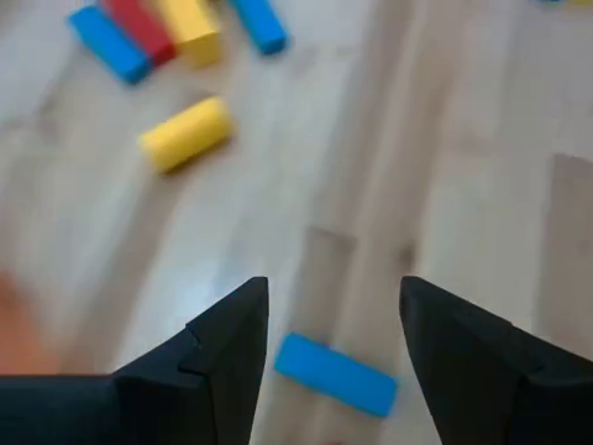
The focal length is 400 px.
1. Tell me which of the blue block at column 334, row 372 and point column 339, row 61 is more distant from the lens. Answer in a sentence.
Depth comparison of the blue block at column 334, row 372 and point column 339, row 61: the farther is point column 339, row 61.
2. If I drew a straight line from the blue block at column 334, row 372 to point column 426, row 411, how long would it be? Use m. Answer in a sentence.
A straight line from the blue block at column 334, row 372 to point column 426, row 411 would be 0.067 m long.
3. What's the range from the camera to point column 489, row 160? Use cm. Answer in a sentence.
Point column 489, row 160 is at a depth of 30.7 cm.
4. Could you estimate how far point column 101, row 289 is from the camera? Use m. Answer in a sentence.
The camera sees point column 101, row 289 at a depth of 0.266 m.
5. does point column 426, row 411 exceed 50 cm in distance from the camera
Nope.
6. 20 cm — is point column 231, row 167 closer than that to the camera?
Nope.
